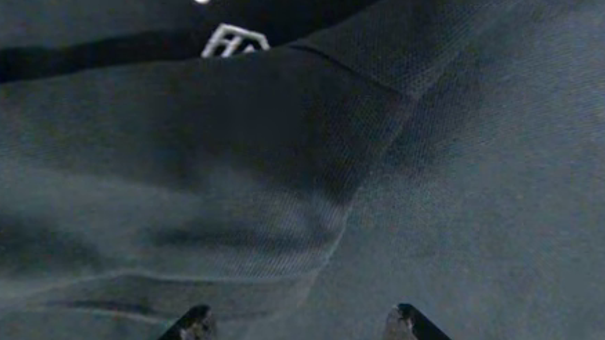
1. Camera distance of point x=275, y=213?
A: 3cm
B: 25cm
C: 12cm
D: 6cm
C: 12cm
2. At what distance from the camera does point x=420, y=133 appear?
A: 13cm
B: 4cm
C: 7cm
A: 13cm
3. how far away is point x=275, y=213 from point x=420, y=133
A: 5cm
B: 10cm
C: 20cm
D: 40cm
A: 5cm
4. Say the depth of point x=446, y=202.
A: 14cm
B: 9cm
A: 14cm
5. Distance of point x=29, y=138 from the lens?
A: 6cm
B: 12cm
B: 12cm
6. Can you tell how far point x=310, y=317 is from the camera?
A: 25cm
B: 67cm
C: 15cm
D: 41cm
C: 15cm
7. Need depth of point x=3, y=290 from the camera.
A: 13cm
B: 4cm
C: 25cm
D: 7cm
A: 13cm
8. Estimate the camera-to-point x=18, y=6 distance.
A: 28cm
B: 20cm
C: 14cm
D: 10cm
C: 14cm
